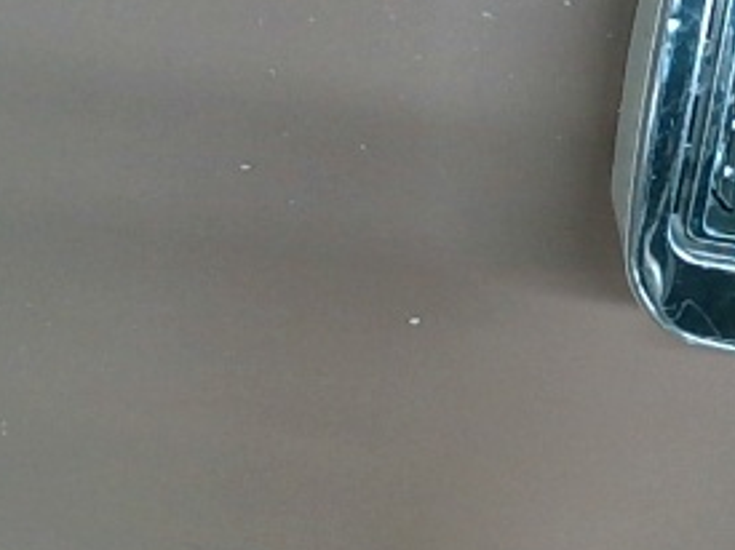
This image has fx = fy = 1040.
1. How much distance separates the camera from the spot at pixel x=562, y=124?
approx. 60.5 cm
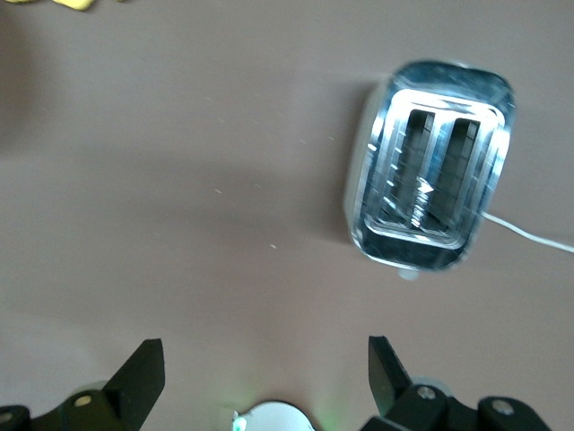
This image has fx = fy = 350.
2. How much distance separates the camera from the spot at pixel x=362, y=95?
approx. 56.1 cm
